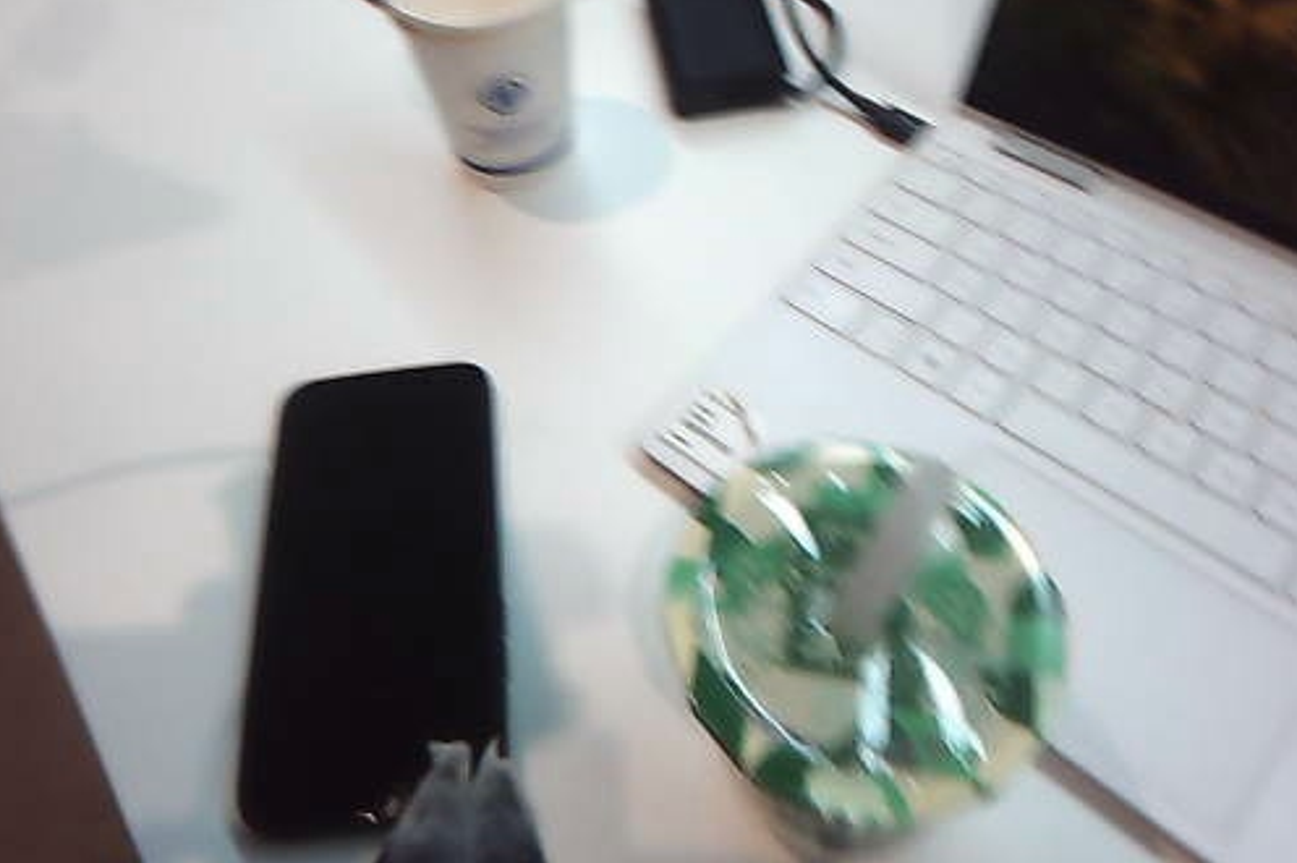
Do you know how wide the black phone near column 377, row 634 is? 0.081m
Kindly provide the distance between the black phone near column 377, row 634 and the white laptop near column 1110, row 296. 0.280m
How far into the scene is the black phone near column 377, row 634, counting from the camera? 0.378m
